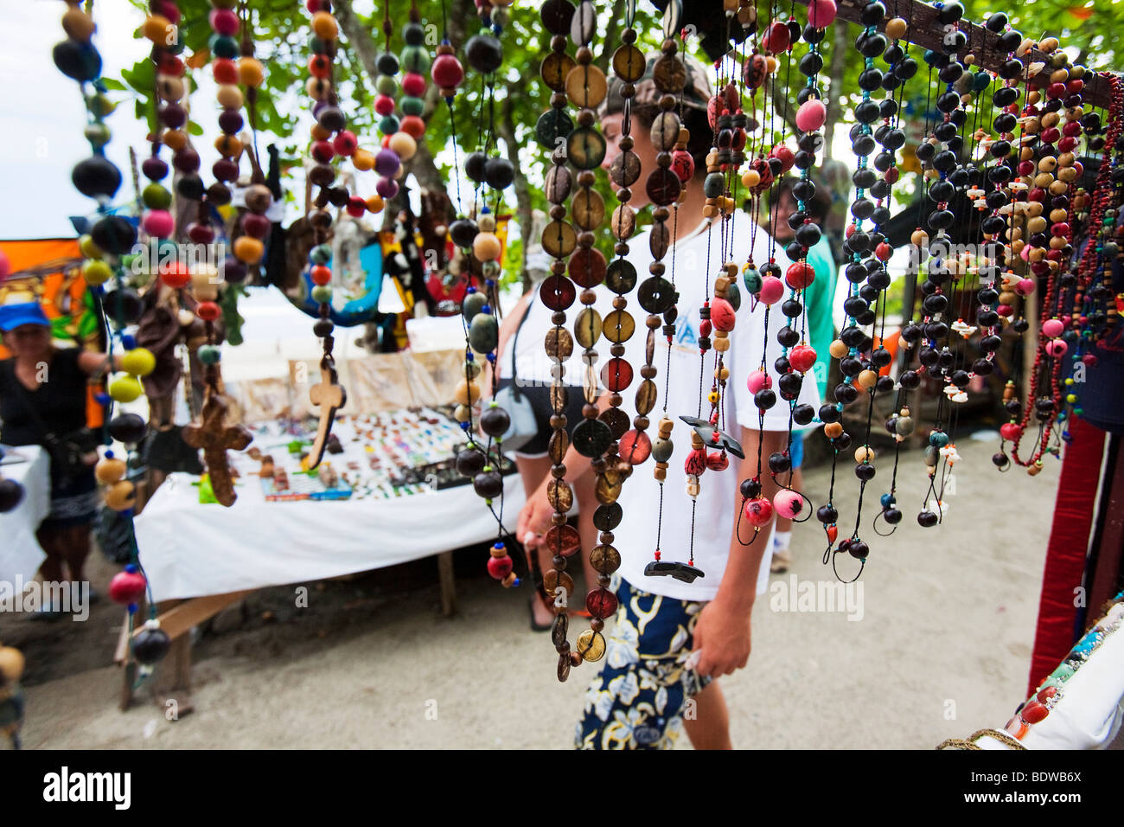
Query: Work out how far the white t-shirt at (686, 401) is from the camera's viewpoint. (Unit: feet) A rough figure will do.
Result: 5
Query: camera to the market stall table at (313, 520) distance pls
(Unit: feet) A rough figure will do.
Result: 9
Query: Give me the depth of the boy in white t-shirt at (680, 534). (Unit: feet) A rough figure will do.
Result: 5
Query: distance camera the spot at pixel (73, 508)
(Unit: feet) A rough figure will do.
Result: 11
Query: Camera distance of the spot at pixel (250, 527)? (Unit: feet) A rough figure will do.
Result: 9
